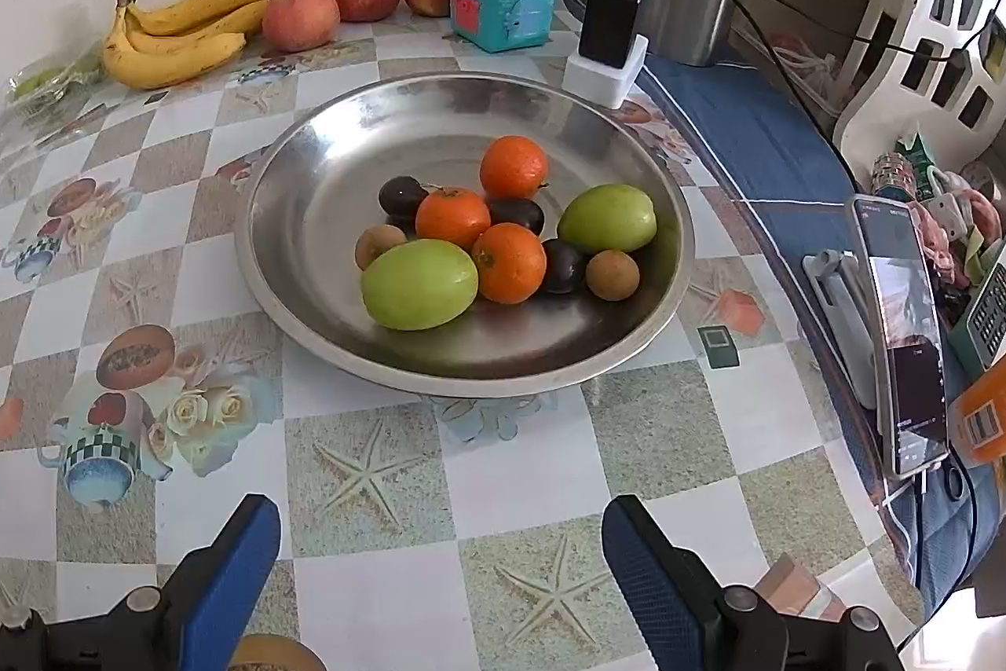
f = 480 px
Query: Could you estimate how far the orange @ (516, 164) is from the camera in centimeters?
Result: roughly 23.3 centimetres
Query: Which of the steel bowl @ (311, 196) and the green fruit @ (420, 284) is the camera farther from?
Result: the steel bowl
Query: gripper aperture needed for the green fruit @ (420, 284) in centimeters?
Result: roughly 5.0 centimetres
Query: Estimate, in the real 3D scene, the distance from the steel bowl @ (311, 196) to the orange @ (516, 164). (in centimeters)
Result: roughly 11.9 centimetres
